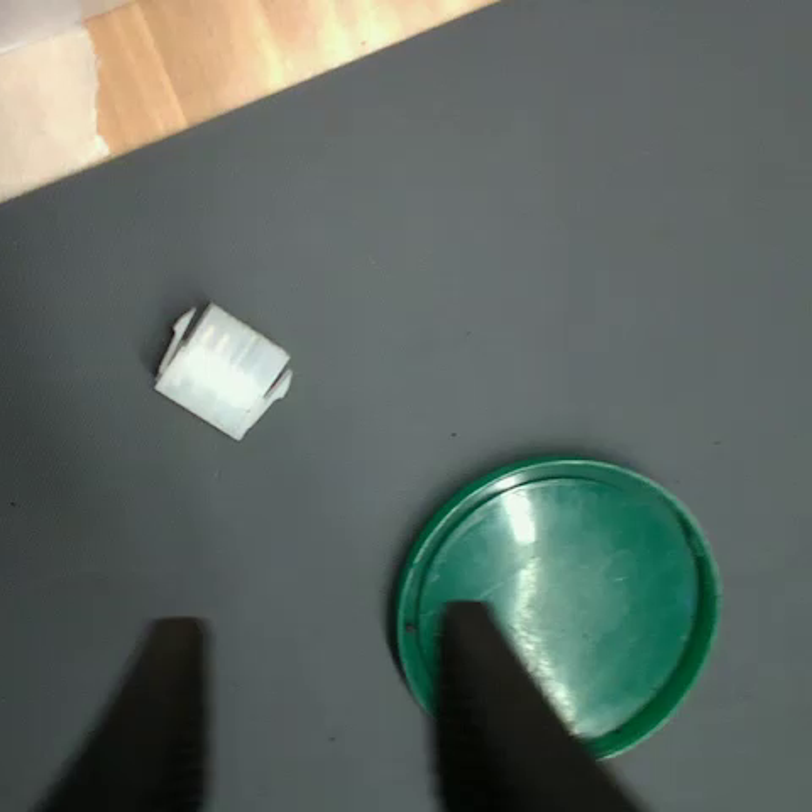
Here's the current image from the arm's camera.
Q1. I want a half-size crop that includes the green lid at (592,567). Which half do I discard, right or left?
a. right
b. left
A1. b. left

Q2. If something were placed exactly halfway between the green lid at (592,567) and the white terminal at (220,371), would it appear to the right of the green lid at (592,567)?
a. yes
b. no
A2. b. no

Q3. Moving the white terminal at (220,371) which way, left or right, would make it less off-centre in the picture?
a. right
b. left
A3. a. right

